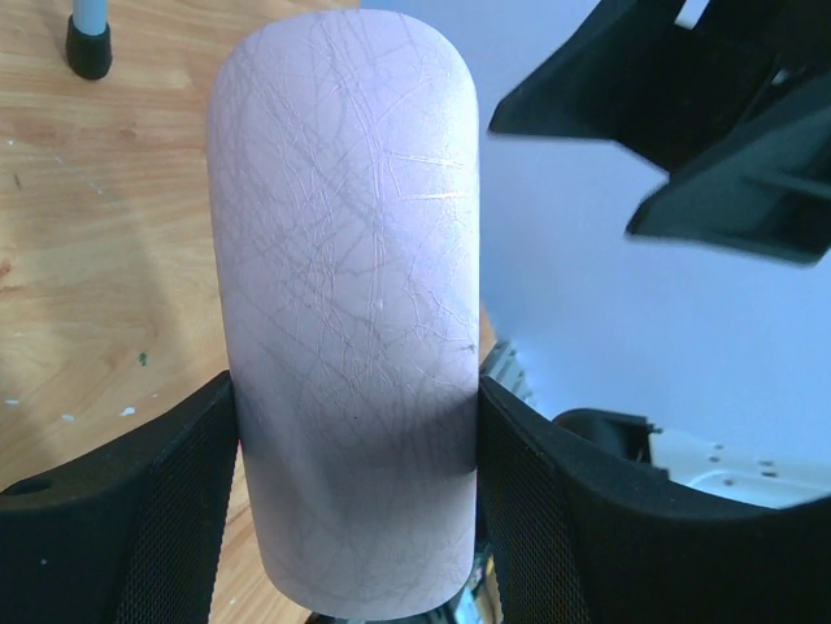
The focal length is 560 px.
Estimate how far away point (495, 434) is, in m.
0.122
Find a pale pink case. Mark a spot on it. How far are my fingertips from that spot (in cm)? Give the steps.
Where the fingertips would meet: pixel (356, 387), depth ≈ 14.9 cm
Pale pink case: pixel (344, 286), depth ≈ 11.6 cm
Ahead = object depth - fingertip depth = 11.6 - 14.9 = -3.3 cm
Right of the fingertips ≈ -0.2 cm
Down from the fingertips ≈ -2.5 cm
Straight-line distance = √(ahead² + right² + down²) = √((-3.3)² + (-0.2)² + (-2.5)²) = 4.1 cm
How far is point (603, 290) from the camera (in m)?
0.644
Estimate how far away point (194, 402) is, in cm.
12.2
